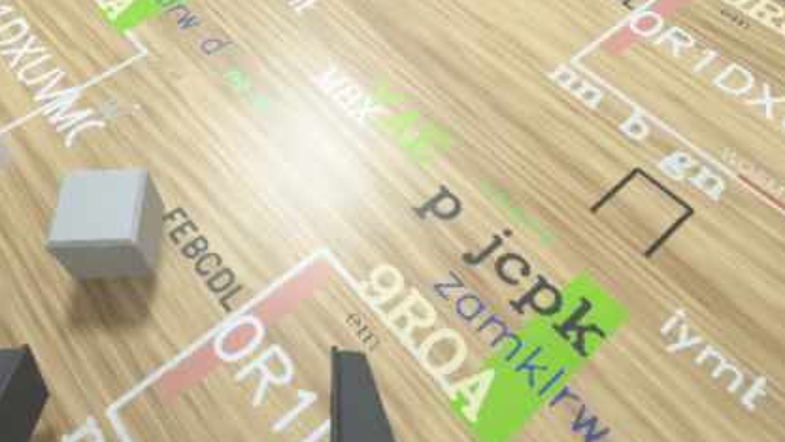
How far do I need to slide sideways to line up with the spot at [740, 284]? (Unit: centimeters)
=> 13.6 centimeters right or so.
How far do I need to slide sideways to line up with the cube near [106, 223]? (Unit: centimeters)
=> 2.2 centimeters left or so.
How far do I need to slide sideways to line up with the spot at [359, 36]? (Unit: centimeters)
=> 4.0 centimeters right or so.
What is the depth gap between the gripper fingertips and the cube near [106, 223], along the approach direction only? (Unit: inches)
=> Approx. 1.1 inches.
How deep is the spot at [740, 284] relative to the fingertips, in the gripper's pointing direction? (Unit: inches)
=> Approx. 1.2 inches.
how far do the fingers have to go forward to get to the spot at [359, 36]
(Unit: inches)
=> Around 4.3 inches to go.
